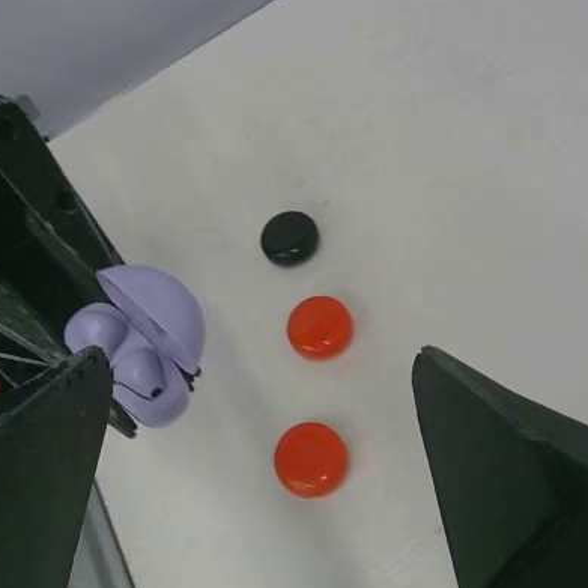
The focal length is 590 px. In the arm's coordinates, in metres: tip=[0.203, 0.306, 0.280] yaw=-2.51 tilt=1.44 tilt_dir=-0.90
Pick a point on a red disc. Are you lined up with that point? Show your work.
Red disc: at (312, 457)
Where the gripper would land if it went straight down: (385, 529)
Error right in the image ~ -0.042 m
Error up in the image ~ 0.043 m
Image right, in the arm's axes = (cos(yaw), sin(yaw)) = (cos(-2.51), sin(-2.51)) = (-0.807, -0.590)
Image up, in the arm's axes = (-sin(yaw), cos(yaw)) = (0.590, -0.807)
Move = error right * image right + error up * image up = -0.042 * (-0.807, -0.590) + 0.043 * (0.590, -0.807) = (0.059, -0.010) m
New position = tip + move = (0.203, 0.306) + (0.059, -0.010) = (0.262, 0.296) m
Distance to move = sqrt(0.059**2 + (-0.010)**2) = 0.060 m
Lined up (within 0.02 m)? 0.060 >= 0.02, so no
